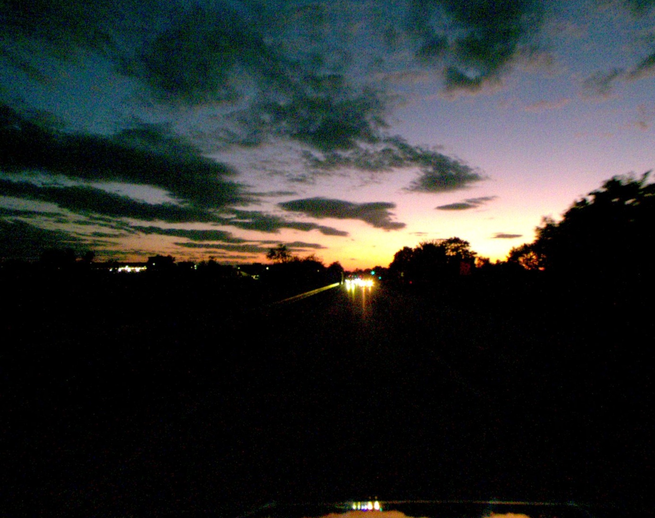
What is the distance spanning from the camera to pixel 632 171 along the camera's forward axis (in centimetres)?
3334

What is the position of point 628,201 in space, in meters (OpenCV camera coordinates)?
(25.09, -4.44, 33.28)

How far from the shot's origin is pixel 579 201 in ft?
124

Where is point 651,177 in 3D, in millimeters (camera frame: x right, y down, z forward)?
(26189, -6220, 32304)

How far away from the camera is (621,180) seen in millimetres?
32819

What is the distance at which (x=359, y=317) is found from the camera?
58.6 ft

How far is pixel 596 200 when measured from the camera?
34294mm

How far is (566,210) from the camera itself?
132 feet

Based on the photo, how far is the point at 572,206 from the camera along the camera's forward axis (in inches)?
1501

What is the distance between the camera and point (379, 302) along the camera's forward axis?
2734 cm

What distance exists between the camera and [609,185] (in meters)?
32.5
